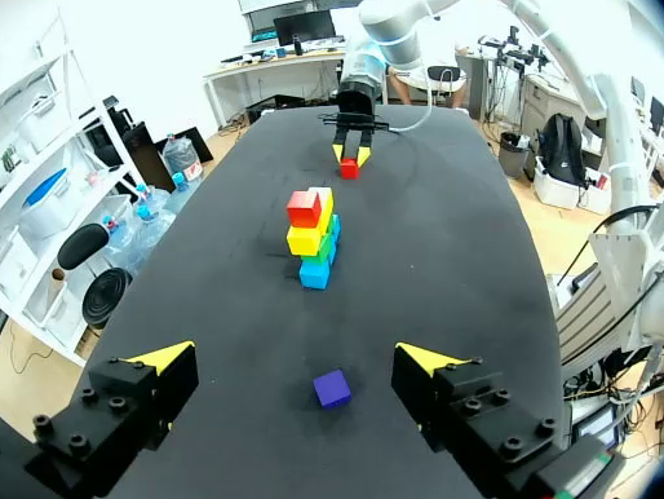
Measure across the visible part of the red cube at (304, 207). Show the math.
Physical span ≈ 4.0 cm
Edge pixels: (304, 191), (304, 226)
Span in pixels = 226 − 191 = 35 px
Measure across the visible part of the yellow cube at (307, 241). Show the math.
Physical span ≈ 3.6 cm
Edge pixels: (287, 240), (319, 242)
Span in pixels = √((319 − 287)² + (242 − 240)²) = 32 px
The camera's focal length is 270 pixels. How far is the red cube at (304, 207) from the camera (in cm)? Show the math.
Depth = focal length × physical span / span in pixels = 270 × 4.0 / 35 = 30.9 cm
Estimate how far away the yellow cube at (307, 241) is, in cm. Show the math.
Depth = focal length × physical span / span in pixels = 270 × 3.6 / 32 = 30.4 cm
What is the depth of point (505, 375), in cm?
21.4
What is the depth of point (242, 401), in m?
0.271
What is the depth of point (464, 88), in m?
1.698
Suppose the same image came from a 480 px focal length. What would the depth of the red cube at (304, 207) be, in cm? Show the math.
Depth = focal length × physical span / span in pixels = 480 × 4.0 / 35 = 54.9 cm
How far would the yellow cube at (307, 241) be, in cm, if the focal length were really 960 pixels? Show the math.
Depth = focal length × physical span / span in pixels = 960 × 3.6 / 32 = 108.0 cm
